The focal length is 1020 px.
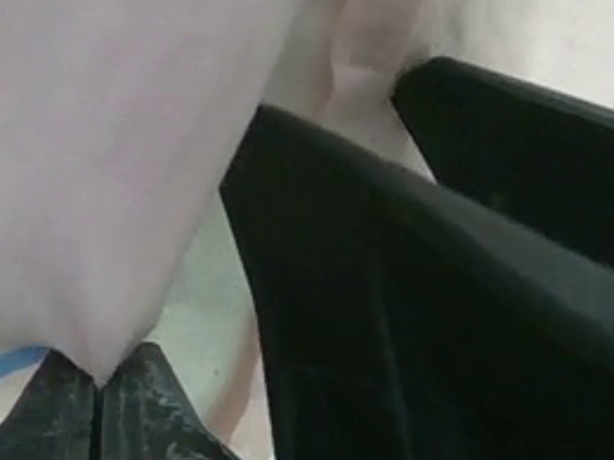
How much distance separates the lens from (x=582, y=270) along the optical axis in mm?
127

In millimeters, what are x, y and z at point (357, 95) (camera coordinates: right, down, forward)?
(9, -26, 198)

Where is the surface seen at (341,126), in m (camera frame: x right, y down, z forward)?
(0.006, -0.020, 0.199)

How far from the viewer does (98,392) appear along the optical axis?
11.6cm

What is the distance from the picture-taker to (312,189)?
148 mm

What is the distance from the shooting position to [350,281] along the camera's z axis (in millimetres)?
144

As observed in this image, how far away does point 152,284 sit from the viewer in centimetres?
13.4

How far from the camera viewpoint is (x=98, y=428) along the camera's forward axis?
0.105 metres

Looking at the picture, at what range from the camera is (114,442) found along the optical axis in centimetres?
9.9

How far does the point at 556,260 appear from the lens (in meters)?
0.127

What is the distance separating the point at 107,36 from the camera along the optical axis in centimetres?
14.2

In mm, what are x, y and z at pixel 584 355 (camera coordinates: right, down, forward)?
(29, 13, 114)
